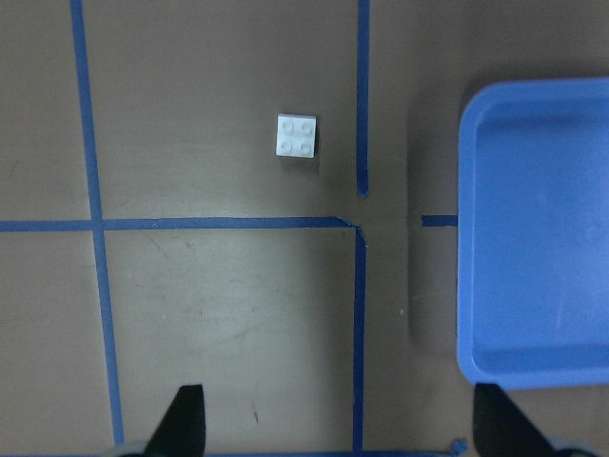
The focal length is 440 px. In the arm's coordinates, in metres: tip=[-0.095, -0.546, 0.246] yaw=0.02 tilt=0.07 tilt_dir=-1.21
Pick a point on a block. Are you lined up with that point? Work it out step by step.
Block: at (295, 129)
Going straight down, the gripper lands at: (316, 244)
Gap right in the picture ~ -0.017 m
Gap up in the picture ~ 0.104 m
Picture right, in the arm's axes = (cos(yaw), sin(yaw)) = (cos(0.02), sin(0.02)) = (1.000, 0.020)
Picture up, in the arm's axes = (-sin(yaw), cos(yaw)) = (-0.020, 1.000)
Move = gap right * picture right + gap up * picture up = -0.017 * (1.000, 0.020) + 0.104 * (-0.020, 1.000) = (-0.019, 0.104) m
Goal = tip + move = (-0.095, -0.546) + (-0.019, 0.104) = (-0.114, -0.442) m
Distance to move = sqrt((-0.019)**2 + 0.104**2) = 0.106 m
Lined up (within 0.02 m)? 0.106 >= 0.02, so no
